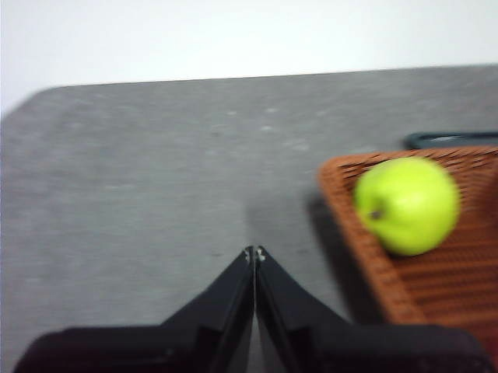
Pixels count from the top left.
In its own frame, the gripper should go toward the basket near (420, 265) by 128mm right and 81mm down.
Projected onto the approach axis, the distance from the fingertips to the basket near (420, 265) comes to 122mm.
